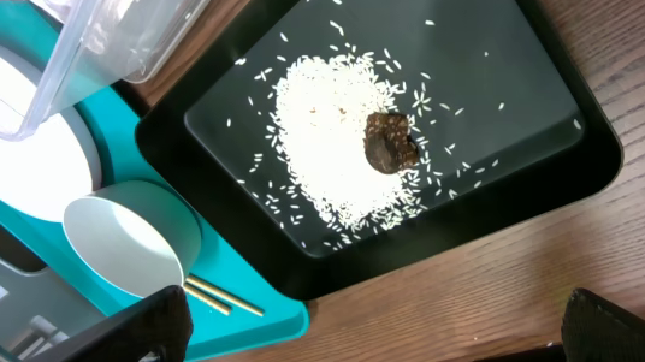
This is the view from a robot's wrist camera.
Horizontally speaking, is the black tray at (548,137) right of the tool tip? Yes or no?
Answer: yes
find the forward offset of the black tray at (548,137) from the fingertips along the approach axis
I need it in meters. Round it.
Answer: 0.15 meters
